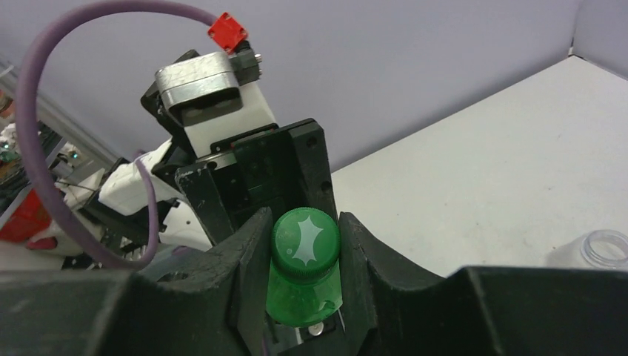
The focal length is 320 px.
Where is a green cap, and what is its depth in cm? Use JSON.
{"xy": [306, 233], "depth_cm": 12.9}
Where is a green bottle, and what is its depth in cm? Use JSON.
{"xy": [304, 300], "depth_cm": 13.6}
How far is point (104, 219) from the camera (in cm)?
47.6
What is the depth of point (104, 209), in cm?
47.0
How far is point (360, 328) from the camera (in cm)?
8.6
